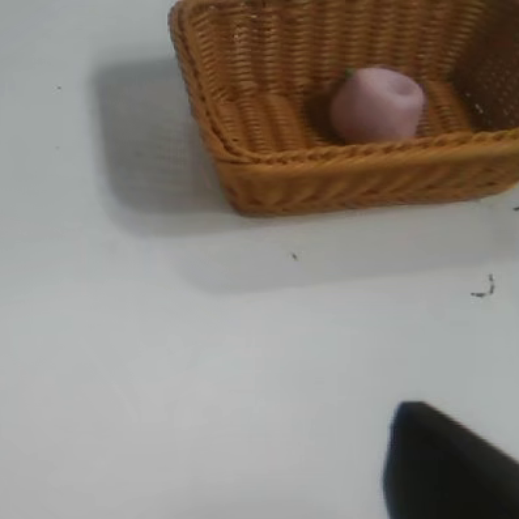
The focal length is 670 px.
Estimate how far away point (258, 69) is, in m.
0.493
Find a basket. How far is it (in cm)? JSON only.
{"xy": [327, 169], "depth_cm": 37.1}
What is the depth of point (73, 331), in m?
0.386
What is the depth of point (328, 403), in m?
0.362
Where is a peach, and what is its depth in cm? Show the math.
Position in the image: (374, 105)
Edges: (330, 105), (425, 105)
Size in pixels = 425 - 330 = 95 px
Physical size ≈ 6.3 cm
Distance from the camera = focal length * physical size / size in pixels = 670 * 6.3 / 95 = 44.4 cm
